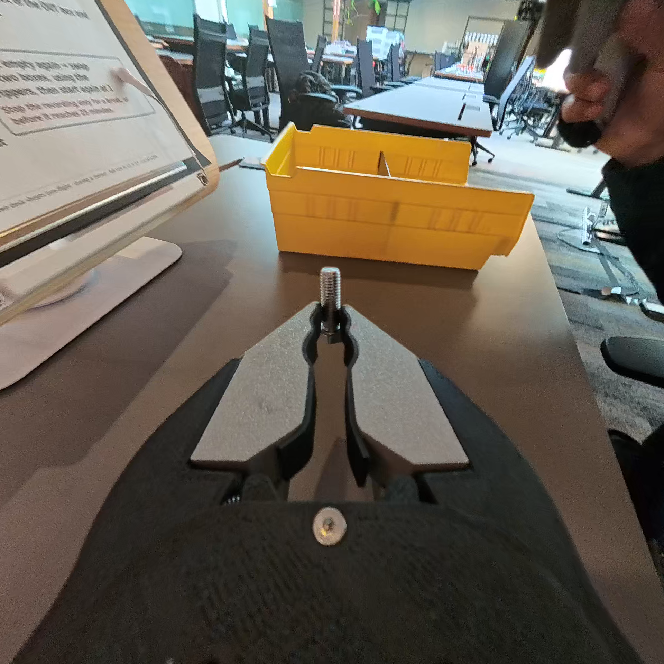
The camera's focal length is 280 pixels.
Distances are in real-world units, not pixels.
The segment joining the spot at (408, 623) and the spot at (201, 391) has a length of 7 cm.
The segment joining the spot at (596, 221) and the spot at (139, 419) has a length of 329 cm.
Between the spot at (596, 221) and the spot at (139, 419), the lens is nearest to the spot at (139, 419).
Between the spot at (201, 391) and the spot at (408, 623), the lens is nearest to the spot at (408, 623).
The distance from the camera to the spot at (429, 448) is 7 cm.
The estimated depth of the spot at (413, 407) from the camera is 8 cm.
